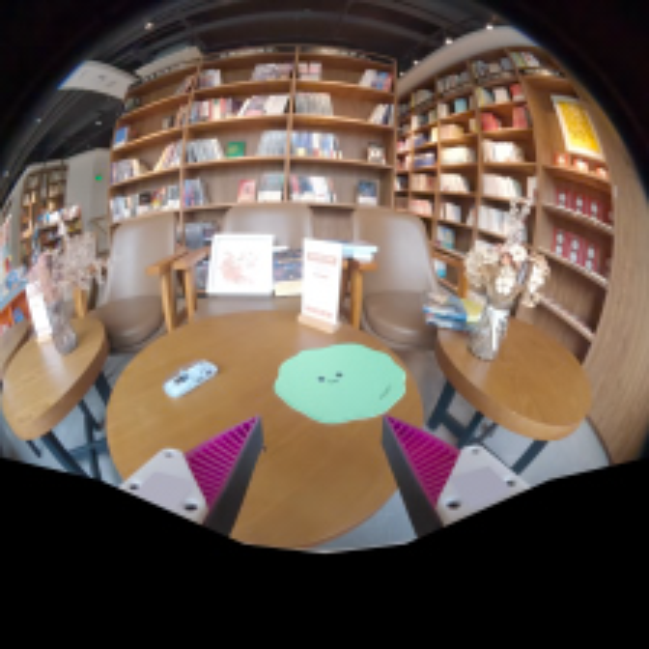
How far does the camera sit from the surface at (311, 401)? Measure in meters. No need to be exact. 0.41m
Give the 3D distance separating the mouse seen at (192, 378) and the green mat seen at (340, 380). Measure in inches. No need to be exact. 11in
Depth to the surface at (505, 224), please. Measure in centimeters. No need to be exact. 179cm
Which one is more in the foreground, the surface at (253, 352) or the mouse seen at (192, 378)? The mouse seen at (192, 378)
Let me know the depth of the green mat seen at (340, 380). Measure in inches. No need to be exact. 18in
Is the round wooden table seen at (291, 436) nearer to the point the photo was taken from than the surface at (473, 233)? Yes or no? Yes
